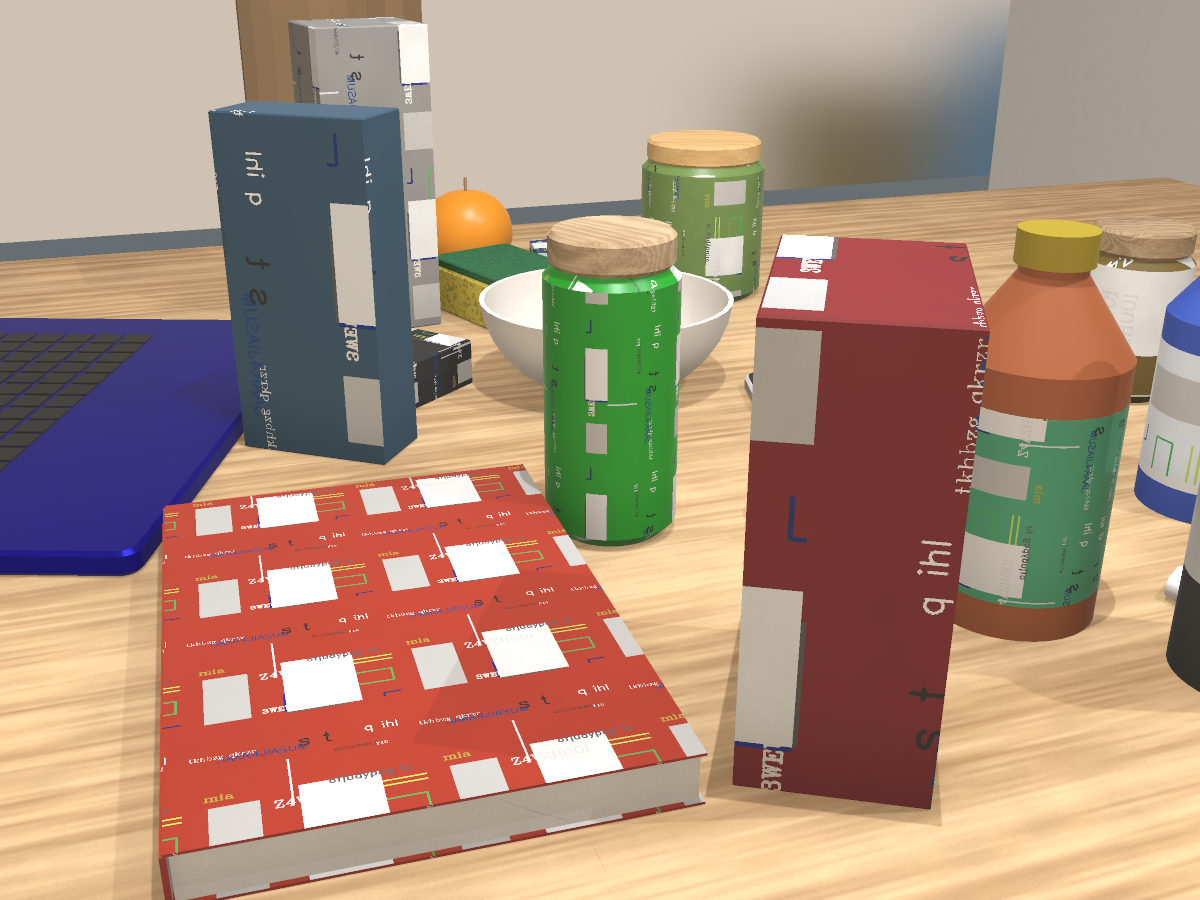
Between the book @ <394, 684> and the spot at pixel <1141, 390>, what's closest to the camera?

The book @ <394, 684>.

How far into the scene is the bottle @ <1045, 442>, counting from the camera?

About 47.2 cm.

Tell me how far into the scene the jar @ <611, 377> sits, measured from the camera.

About 54.1 cm.

